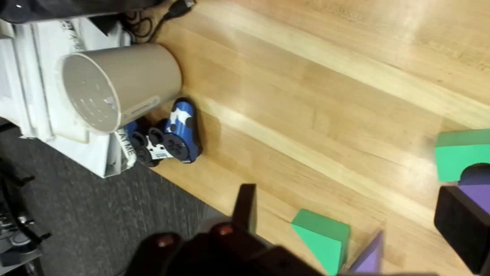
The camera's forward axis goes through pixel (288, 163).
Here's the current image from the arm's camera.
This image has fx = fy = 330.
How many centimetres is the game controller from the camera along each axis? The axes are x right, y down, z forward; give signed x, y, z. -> (-16.9, -3.0, 46.9)
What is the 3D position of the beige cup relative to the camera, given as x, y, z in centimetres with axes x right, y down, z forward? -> (-18.6, -8.9, 36.7)
